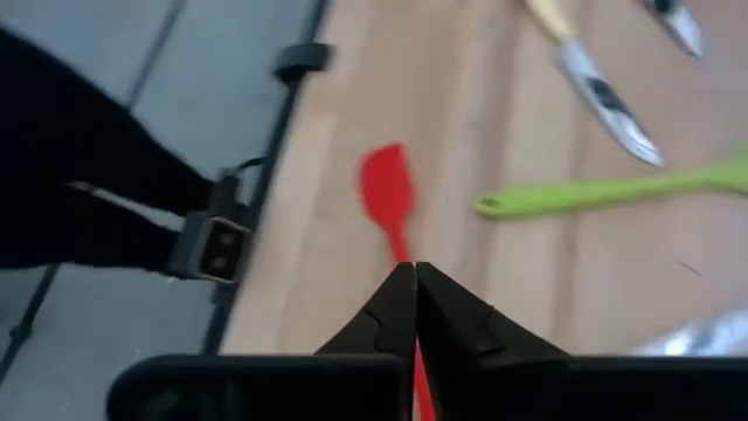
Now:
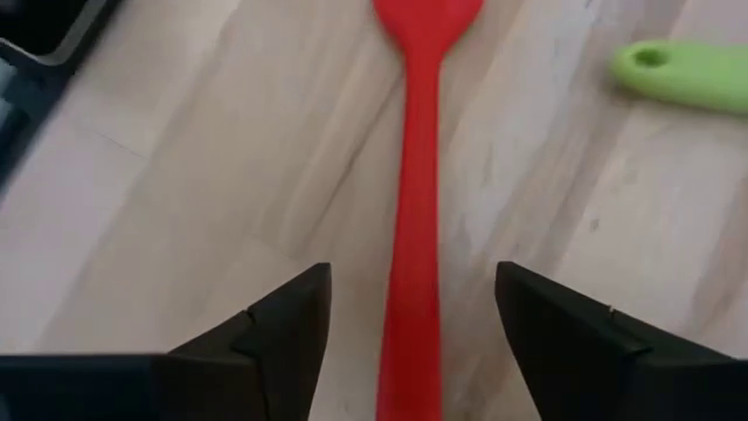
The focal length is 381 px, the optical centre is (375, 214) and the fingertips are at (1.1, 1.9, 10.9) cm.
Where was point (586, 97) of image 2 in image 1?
[472, 224]
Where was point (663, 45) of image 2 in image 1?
[492, 196]
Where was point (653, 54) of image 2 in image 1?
[491, 200]
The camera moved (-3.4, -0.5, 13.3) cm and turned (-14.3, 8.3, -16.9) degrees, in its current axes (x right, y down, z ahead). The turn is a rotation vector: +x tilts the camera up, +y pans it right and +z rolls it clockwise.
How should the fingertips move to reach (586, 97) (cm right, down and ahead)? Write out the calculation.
Match in image 1: (472, 224)
Lens distortion: small
Corrected for the turn = (472, 224) rotated by (14.3, -8.3, 16.9) degrees = (424, 150)
Disparity in x = 424 − 586 = -162 px
Pixels from centre = 424 − 375 = 49 px
Depth = (focal length × move right − pixels from centre × move ahead) ÷ disparity = (381 × (-3.4) − 49 × 13.3) ÷ (-162) = (-1295.4 − 651.7) ÷ (-162) = -1947.1 ÷ (-162) = 12.0 cm
Right of the camera = (x − centre x) × depth ÷ focal length = (586 − 375) × 12.0 ÷ 381 = 6.6 cm
Down from the camera = (y − centre y) × depth ÷ focal length = (97 − 214) × 12.0 ÷ 381 = -3.7 cm
From the fingertips = (right, down, depth) − fingertips = (6.6, -3.7, 12.0) − (1.1, 1.9, 10.9) = (5.5, -5.6, 1.1) cm
If I closed now, would that point be between the fingertips? no
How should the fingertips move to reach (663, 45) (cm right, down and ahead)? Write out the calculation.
Match in image 1: (492, 196)
Lens distortion: small
Corrected for the turn = (492, 196) rotated by (14.3, -8.3, 16.9) degrees = (451, 129)
Disparity in x = 451 − 663 = -212 px
Pixels from centre = 451 − 375 = 76 px
Depth = (focal length × move right − pixels from centre × move ahead) ÷ disparity = (381 × (-3.4) − 76 × 13.3) ÷ (-212) = (-1295.4 − 1010.8) ÷ (-212) = -2306.2 ÷ (-212) = 10.9 cm
Right of the camera = (x − centre x) × depth ÷ focal length = (663 − 375) × 10.9 ÷ 381 = 8.2 cm
Down from the camera = (y − centre y) × depth ÷ focal length = (45 − 214) × 10.9 ÷ 381 = -4.8 cm
From the fingertips = (right, down, depth) − fingertips = (8.2, -4.8, 10.9) − (1.1, 1.9, 10.9) = (7.1, -6.7, 0.0) cm
If I closed now, would that point be between the fingertips? no
